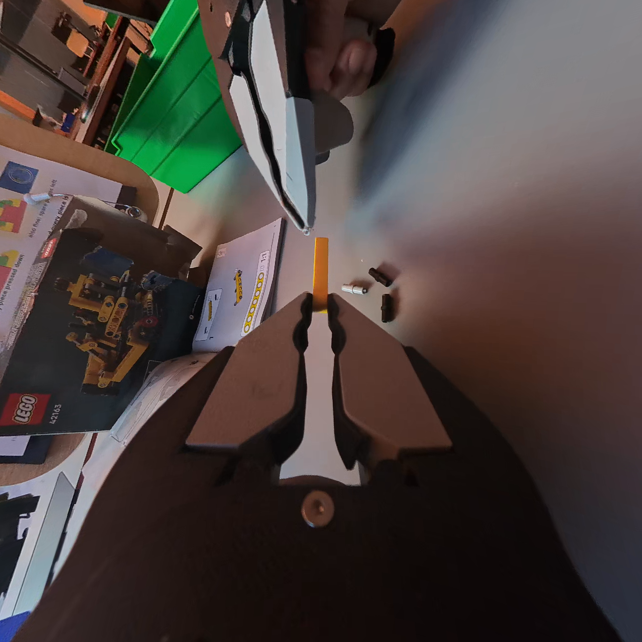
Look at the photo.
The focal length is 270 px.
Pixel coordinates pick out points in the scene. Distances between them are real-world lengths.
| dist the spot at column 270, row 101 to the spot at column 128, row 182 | 26.0 centimetres. |
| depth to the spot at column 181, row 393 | 7.8 centimetres. |
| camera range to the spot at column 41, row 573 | 35.4 centimetres. |
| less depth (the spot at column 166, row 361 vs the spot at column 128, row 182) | The spot at column 166, row 361. |
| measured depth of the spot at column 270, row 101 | 14.6 centimetres. |
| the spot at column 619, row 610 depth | 8.1 centimetres. |
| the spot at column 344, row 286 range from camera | 17.4 centimetres. |
